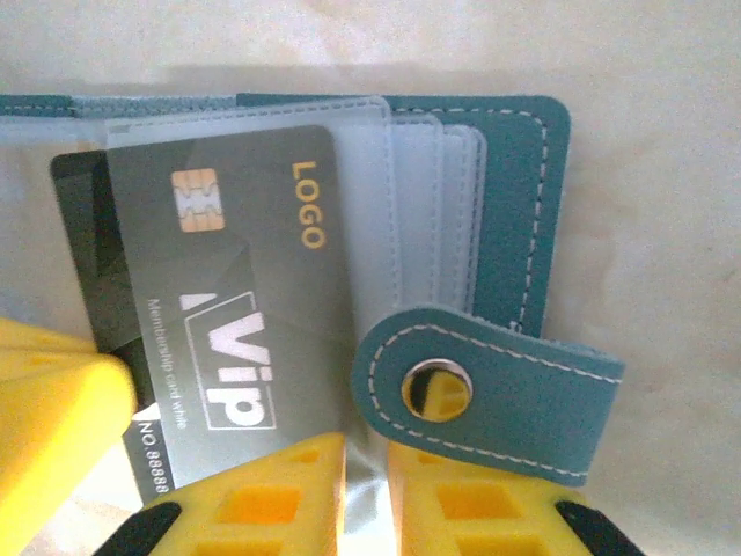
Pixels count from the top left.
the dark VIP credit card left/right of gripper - left
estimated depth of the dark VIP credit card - 3.2 inches
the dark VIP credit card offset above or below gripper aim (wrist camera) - 1.9 inches up
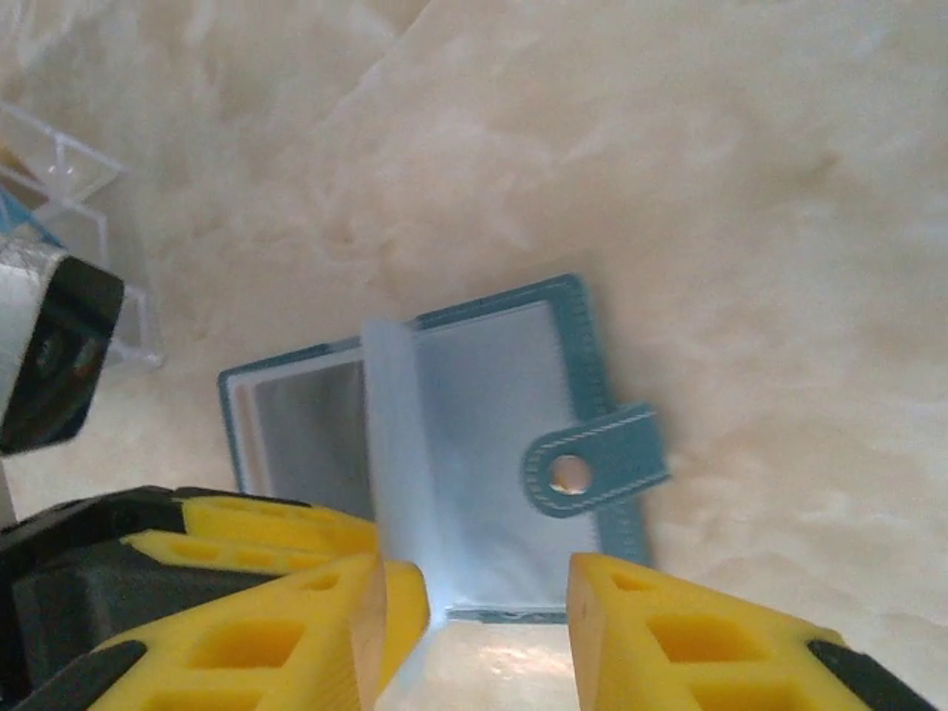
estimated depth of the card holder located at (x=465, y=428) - 7.6 inches
